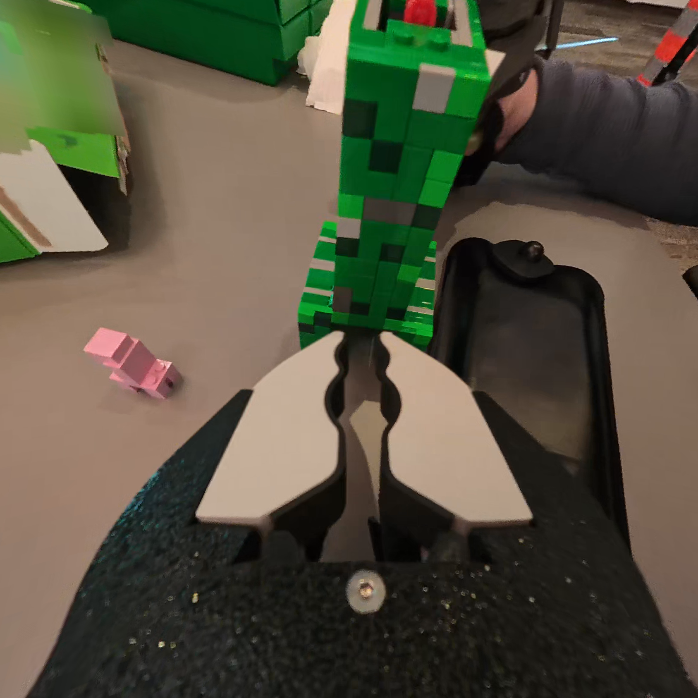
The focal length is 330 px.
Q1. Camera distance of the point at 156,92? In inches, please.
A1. Approximately 13.0 in.

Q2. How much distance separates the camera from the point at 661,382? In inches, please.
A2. Approximately 8.2 in.

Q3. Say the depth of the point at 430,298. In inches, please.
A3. Approximately 6.6 in.

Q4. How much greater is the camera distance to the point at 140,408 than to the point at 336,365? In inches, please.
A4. Approximately 2.7 in.

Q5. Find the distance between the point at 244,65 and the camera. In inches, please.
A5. Approximately 13.7 in.

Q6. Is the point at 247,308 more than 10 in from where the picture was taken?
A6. No.

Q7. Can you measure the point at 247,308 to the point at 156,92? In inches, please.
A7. Approximately 10.7 in.

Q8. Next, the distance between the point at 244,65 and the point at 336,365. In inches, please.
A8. Approximately 15.3 in.

